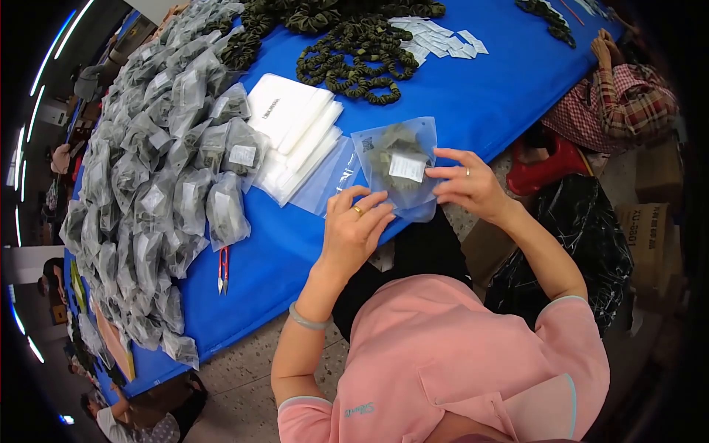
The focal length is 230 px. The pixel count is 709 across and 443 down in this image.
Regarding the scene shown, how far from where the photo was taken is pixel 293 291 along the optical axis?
0.365 m

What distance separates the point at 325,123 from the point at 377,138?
103mm

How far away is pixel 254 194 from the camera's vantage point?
0.374 meters

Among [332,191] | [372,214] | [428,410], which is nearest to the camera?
[428,410]

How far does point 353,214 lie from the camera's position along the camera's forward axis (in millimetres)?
290

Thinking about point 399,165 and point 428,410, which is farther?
point 399,165

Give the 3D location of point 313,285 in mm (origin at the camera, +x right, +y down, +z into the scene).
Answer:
(-57, 89, 318)

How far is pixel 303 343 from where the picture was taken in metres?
0.297

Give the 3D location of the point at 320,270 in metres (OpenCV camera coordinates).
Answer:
(-0.046, 0.066, 0.318)

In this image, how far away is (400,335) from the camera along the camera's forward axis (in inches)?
10.04

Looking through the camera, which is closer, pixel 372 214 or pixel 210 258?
pixel 372 214

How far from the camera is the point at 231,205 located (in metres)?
0.334

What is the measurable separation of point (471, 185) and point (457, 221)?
870 millimetres

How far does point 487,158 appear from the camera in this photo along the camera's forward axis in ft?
1.087

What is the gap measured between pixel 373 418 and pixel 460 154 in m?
0.337

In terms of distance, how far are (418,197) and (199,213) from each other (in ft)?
1.200

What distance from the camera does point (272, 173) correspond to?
369 millimetres

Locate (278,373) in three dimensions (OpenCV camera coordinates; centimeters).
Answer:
(-11.5, 23.1, 28.2)

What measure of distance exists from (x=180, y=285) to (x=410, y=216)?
49.1cm

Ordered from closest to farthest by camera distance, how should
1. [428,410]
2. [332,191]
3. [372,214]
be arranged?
[428,410], [372,214], [332,191]

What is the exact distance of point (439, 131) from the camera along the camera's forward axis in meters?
0.341

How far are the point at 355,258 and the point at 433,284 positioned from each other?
17.7 cm
